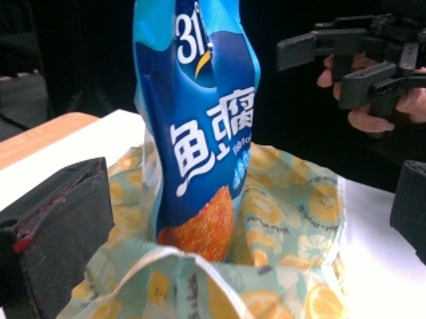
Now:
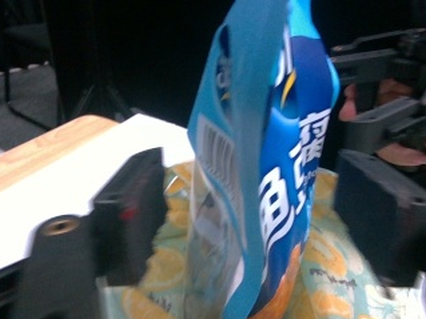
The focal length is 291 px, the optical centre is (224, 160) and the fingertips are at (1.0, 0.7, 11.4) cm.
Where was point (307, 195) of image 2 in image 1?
[241, 156]
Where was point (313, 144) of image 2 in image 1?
[242, 115]
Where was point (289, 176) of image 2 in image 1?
[207, 129]
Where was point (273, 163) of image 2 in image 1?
[189, 116]
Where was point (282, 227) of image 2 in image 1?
[203, 165]
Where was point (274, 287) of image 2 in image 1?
[196, 208]
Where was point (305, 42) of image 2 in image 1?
[229, 35]
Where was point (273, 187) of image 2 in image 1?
[191, 134]
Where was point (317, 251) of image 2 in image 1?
[256, 206]
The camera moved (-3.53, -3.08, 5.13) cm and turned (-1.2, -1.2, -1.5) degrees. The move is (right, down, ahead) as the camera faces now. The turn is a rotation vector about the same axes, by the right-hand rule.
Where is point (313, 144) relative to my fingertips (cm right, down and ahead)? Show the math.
In image 1: (242, 115)
Lens distortion: small
With the camera's turn undone = (242, 115) rotated by (1.2, 1.2, 1.5) degrees = (249, 109)
Parallax in x = 249 - 313 = -64 px
Pixels from centre = 249 - 224 = 25 px
Depth = (focal length · move right - pixels from centre · move ahead) / parallax = (291 · (-3.53) - 25 · 5.13) / (-64) = (-1027.23 - 128.25) / (-64) = -1155.48 / (-64) = 18.1 cm
Right of the camera = (x - centre x) · depth / focal length = (313 - 224) · 18.1 / 291 = 5.5 cm
Down from the camera = (y - centre y) · depth / focal length = (144 - 160) · 18.1 / 291 = -1.0 cm
From the fingertips = (right, down, depth) - fingertips = (5.5, -1.0, 18.1) - (1.0, 0.7, 11.4) = (4.5, -1.7, 6.7) cm
Between the fingers? no
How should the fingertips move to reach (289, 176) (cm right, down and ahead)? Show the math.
In image 1: (207, 129)
Lens distortion: small
With the camera's turn undone = (207, 129) rotated by (1.2, 1.2, 1.5) degrees = (214, 122)
Parallax in x = 214 - 289 = -75 px
Pixels from centre = 214 - 224 = -10 px
Depth = (focal length · move right - pixels from centre · move ahead) / parallax = (291 · (-3.53) - (-10) · 5.13) / (-75) = (-1027.23 - (-51.3)) / (-75) = -975.93 / (-75) = 13.0 cm
Right of the camera = (x - centre x) · depth / focal length = (289 - 224) · 13.0 / 291 = 2.9 cm
Down from the camera = (y - centre y) · depth / focal length = (176 - 160) · 13.0 / 291 = 0.7 cm
From the fingertips = (right, down, depth) - fingertips = (2.9, 0.7, 13.0) - (1.0, 0.7, 11.4) = (1.9, 0.0, 1.6) cm
Between the fingers? no
